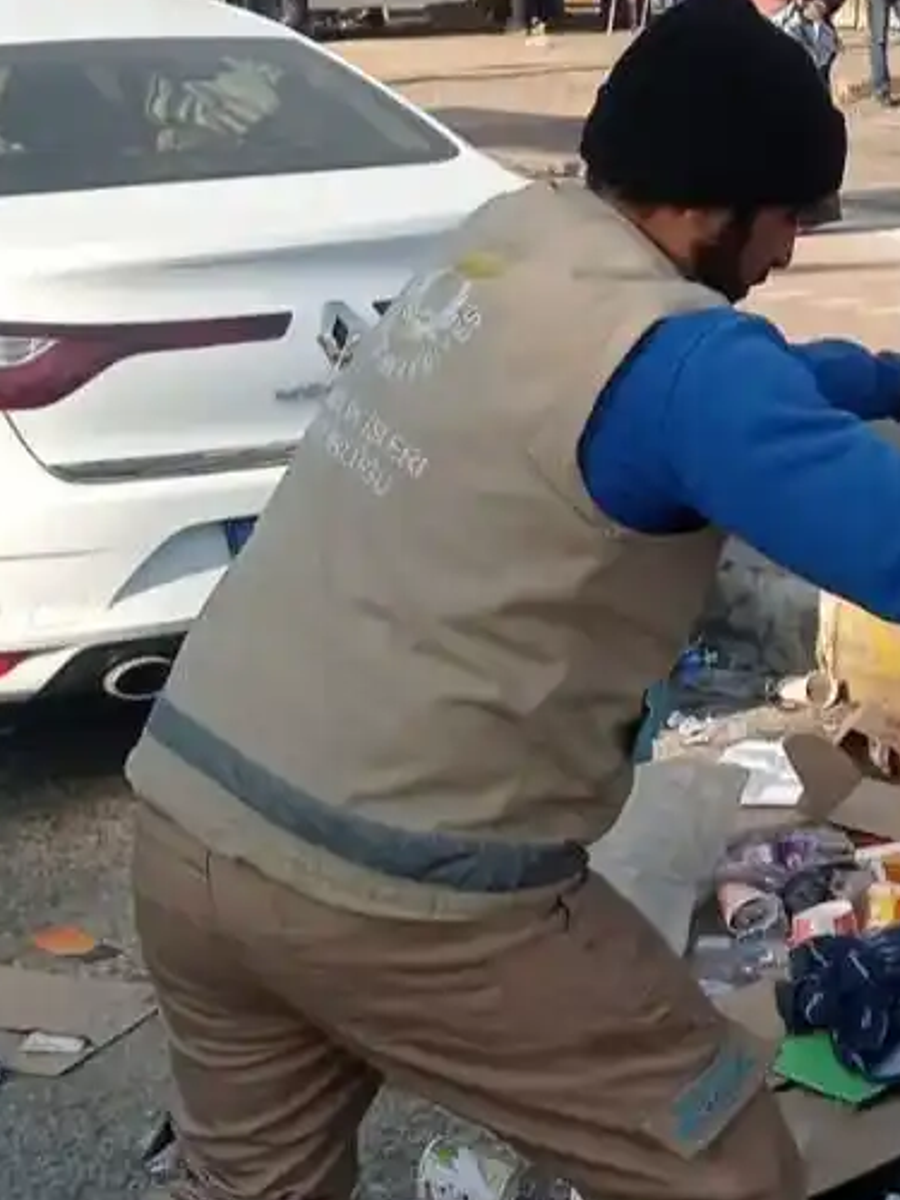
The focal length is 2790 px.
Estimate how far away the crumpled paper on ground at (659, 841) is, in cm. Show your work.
Opposite edges: (743, 770), (670, 949)
Actual size ≈ 33.4 cm
Size in pixels = √((743 - 670)² + (949 - 770)²) = 193 px
Distance = focal length × actual size / size in pixels = 2790 × 33.4 / 193 = 482.8 cm
